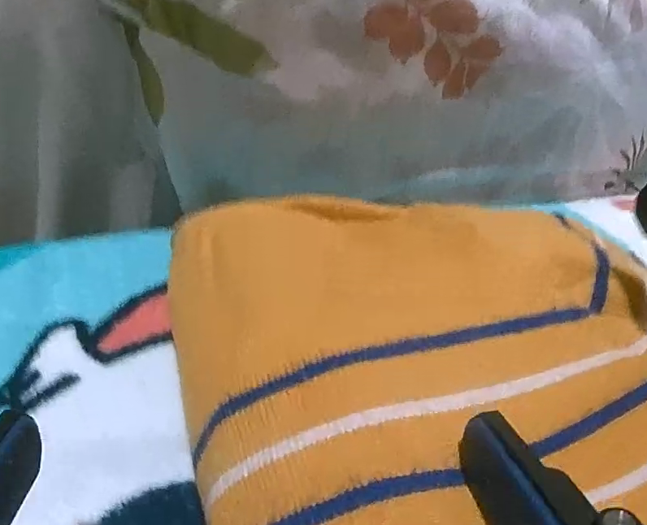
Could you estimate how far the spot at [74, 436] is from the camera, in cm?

Roughly 16.6cm.

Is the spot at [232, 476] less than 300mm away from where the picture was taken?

Yep.

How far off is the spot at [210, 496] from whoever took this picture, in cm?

Roughly 11.8cm.

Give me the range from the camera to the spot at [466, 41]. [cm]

Roughly 25.5cm.

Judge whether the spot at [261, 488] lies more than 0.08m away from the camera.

Yep.

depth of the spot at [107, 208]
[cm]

Roughly 33.7cm.

